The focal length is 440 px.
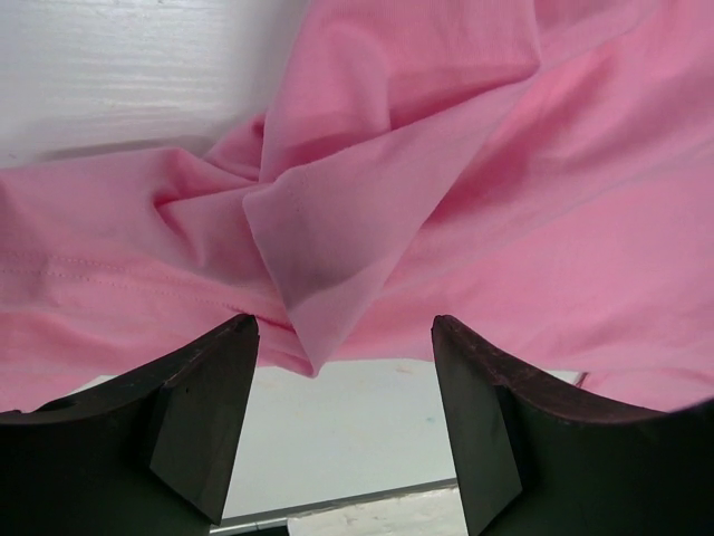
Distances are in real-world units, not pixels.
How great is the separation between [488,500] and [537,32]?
152mm

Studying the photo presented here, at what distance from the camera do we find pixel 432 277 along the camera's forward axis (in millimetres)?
218

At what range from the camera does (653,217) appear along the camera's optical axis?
0.23 metres

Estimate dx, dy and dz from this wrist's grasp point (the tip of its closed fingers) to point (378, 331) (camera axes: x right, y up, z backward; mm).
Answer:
(16, -14, -85)

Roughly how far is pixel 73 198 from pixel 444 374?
0.463ft

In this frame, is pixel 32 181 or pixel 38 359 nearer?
pixel 32 181

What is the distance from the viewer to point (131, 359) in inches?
8.35

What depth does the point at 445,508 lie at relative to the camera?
35.6 cm

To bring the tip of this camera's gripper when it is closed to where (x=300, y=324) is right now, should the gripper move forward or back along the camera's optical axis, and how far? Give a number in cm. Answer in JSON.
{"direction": "forward", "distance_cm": 2.5}

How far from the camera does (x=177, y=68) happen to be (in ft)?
0.51

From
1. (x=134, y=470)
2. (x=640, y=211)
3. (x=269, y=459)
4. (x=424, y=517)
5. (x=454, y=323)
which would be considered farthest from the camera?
(x=424, y=517)

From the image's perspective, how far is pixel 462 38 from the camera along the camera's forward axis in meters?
0.16

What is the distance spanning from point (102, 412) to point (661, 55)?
235mm

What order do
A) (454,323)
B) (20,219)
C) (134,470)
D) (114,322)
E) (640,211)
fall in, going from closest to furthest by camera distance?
(134,470)
(454,323)
(20,219)
(114,322)
(640,211)

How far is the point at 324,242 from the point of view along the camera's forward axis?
0.520 ft

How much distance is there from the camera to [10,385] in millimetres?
215

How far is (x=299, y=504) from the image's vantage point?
1.040 ft

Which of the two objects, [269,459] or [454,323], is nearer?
[454,323]

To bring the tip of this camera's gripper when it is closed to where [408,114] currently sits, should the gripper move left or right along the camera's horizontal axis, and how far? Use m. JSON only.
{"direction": "right", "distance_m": 0.025}

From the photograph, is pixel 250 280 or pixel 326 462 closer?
pixel 250 280

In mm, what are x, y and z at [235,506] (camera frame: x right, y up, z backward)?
(-88, -163, -305)

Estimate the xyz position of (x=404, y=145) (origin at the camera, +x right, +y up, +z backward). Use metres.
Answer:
(0.016, 0.045, -0.154)

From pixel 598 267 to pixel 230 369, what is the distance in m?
0.21

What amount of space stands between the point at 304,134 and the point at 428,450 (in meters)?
0.24

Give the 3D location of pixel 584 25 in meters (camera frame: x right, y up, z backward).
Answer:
(0.085, 0.094, -0.164)

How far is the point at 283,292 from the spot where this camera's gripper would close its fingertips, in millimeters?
29

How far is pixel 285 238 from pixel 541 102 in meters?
0.12
